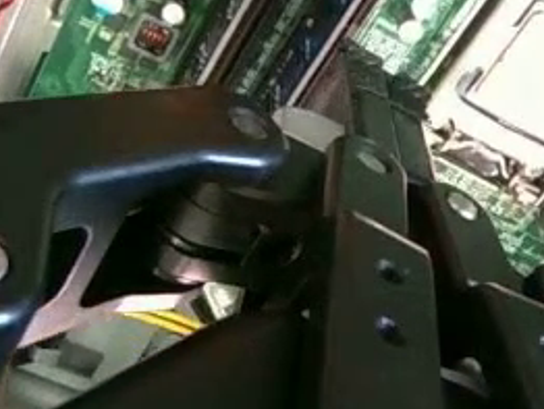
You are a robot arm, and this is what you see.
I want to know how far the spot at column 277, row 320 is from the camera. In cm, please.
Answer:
8.8
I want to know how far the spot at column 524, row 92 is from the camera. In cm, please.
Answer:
21.8
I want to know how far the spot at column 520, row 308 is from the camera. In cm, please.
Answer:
9.8
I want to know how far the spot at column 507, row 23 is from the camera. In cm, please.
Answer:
20.7
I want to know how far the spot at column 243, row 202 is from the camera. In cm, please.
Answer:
11.0
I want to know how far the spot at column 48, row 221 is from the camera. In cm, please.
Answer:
8.2
